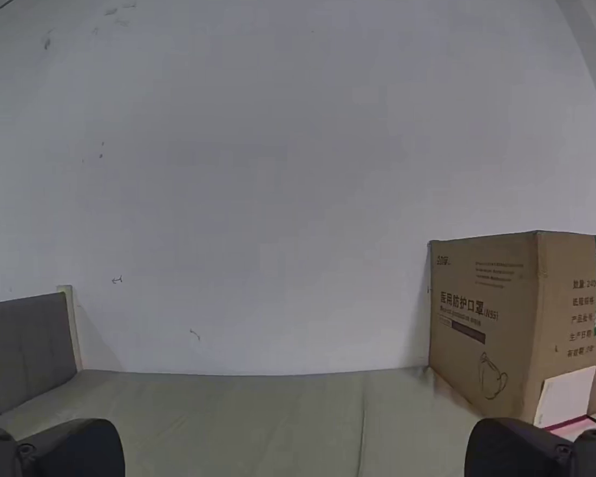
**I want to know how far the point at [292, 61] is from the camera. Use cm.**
118.4

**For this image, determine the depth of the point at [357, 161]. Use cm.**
115.7

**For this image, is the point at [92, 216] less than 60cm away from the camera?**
no

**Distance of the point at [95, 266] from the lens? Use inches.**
44.2

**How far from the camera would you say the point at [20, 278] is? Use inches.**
44.0

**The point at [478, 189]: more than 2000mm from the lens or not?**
no

